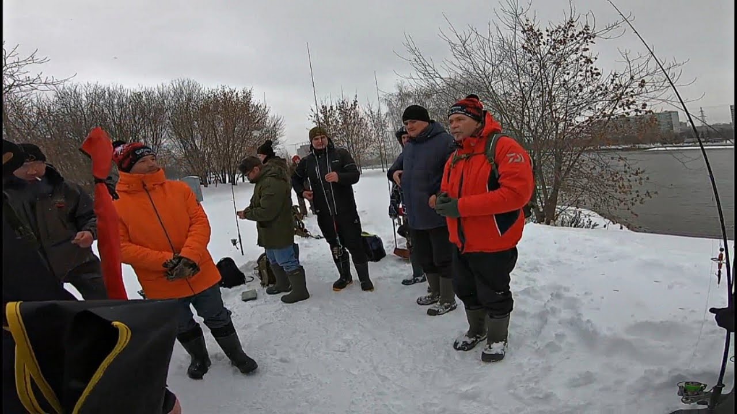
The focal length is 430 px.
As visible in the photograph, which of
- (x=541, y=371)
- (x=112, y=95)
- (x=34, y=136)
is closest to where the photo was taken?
(x=541, y=371)

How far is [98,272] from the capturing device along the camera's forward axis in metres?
3.39

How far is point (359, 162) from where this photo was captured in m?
24.9

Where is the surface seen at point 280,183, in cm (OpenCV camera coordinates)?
(-88, -23, 434)

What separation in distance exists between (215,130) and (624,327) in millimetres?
18269

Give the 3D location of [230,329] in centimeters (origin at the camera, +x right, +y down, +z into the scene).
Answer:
(-98, 87, 308)

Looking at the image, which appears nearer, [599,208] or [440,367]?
[440,367]

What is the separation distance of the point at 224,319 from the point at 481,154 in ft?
6.93

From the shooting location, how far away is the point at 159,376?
1.10 m

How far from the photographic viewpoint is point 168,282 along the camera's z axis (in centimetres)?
281

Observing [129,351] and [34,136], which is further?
[34,136]

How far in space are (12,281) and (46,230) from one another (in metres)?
2.33

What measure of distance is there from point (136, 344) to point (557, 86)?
33.1 feet

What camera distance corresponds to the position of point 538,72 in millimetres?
9531

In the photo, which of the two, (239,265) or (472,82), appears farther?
(472,82)

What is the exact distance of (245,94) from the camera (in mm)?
22750

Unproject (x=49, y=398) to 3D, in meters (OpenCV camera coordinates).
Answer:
(-0.72, 0.43, 0.98)

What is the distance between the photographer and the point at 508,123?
33.0 feet

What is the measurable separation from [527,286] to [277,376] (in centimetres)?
237

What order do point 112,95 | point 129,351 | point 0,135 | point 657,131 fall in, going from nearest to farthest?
1. point 129,351
2. point 0,135
3. point 657,131
4. point 112,95

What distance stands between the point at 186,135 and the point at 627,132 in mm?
19893

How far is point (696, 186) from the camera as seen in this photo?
8.90m

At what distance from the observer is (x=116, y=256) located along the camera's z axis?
170cm
